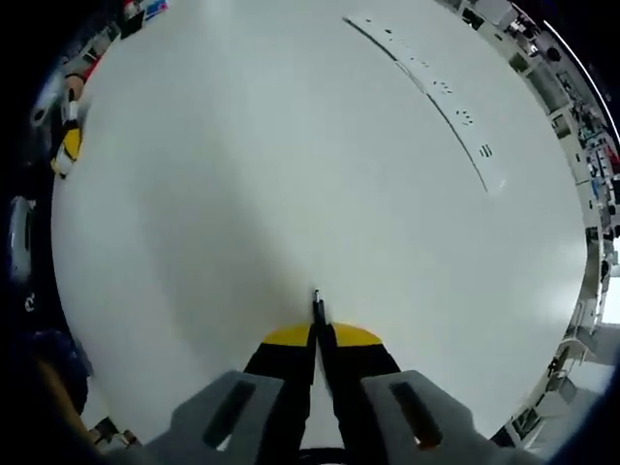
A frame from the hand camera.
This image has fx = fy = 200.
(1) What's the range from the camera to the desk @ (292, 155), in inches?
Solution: 5
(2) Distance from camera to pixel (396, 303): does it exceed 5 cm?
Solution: Yes.
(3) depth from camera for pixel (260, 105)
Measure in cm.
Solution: 13
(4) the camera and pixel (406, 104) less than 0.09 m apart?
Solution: No.
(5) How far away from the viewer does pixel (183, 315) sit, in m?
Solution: 0.11
